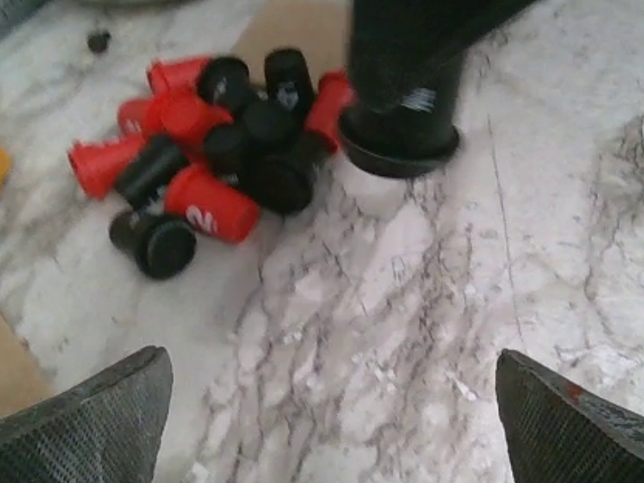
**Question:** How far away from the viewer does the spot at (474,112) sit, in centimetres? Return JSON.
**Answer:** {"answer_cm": 37.6}

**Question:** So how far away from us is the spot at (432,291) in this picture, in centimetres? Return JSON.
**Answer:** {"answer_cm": 29.8}

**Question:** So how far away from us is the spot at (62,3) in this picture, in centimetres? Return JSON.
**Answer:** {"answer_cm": 54.9}

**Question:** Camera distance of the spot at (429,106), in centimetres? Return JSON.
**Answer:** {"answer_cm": 16.0}

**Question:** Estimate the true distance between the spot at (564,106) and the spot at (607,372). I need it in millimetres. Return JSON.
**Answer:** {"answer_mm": 177}

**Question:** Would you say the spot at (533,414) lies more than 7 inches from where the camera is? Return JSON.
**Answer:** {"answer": false}

